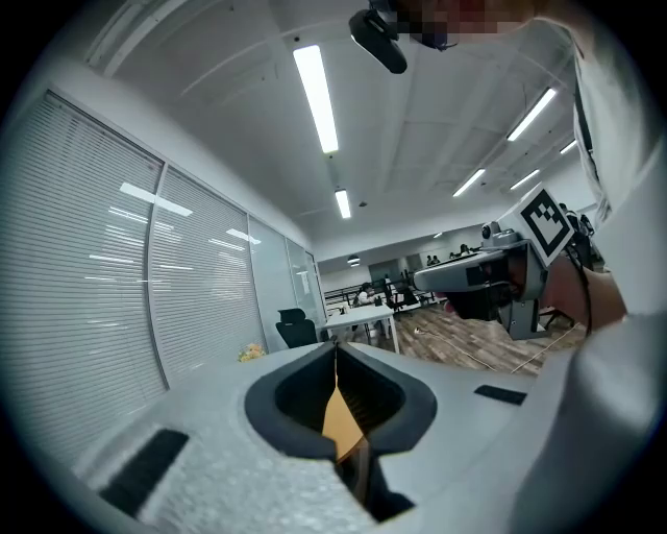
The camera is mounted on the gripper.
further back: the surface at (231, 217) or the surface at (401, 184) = the surface at (401, 184)
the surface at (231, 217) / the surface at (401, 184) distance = 13 ft
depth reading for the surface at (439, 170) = 11 ft
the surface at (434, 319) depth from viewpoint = 10 ft
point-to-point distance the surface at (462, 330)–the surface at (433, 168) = 12 ft
